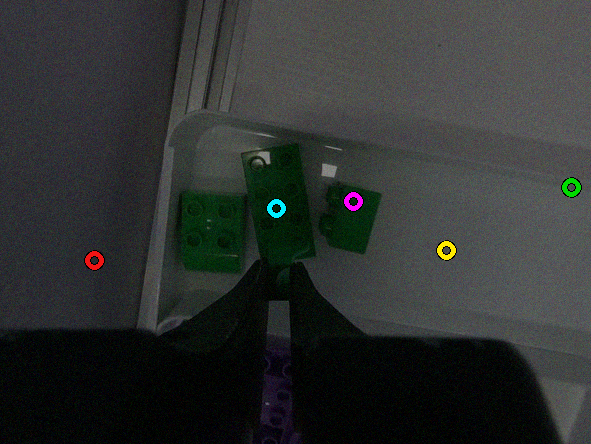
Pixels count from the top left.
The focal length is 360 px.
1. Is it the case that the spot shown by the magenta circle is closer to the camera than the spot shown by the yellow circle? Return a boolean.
true
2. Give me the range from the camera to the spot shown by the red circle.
0.178 metres
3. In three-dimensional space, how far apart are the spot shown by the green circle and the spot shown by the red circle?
0.263 metres
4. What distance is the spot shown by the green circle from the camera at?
0.205 metres
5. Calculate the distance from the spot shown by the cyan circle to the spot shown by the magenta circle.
0.042 metres
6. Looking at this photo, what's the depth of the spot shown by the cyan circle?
0.194 metres
